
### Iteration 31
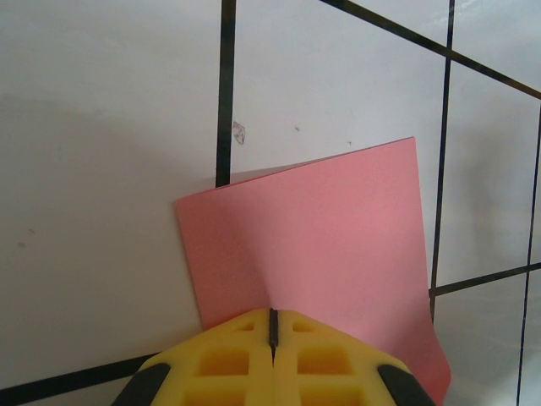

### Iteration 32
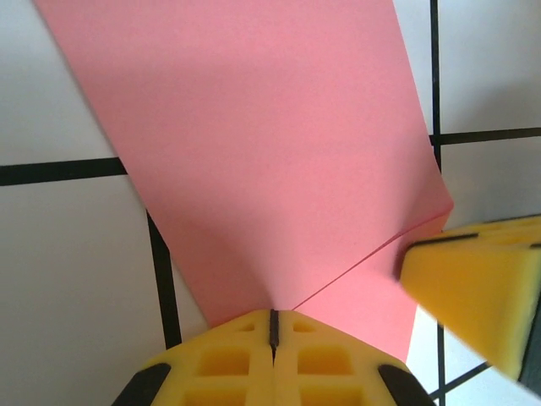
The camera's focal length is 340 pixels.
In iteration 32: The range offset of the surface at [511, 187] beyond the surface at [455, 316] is 4.9 cm.
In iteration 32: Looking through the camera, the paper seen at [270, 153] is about 9.1 cm away.
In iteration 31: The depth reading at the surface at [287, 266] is 9.8 cm.
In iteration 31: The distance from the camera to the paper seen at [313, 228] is 10.3 cm.
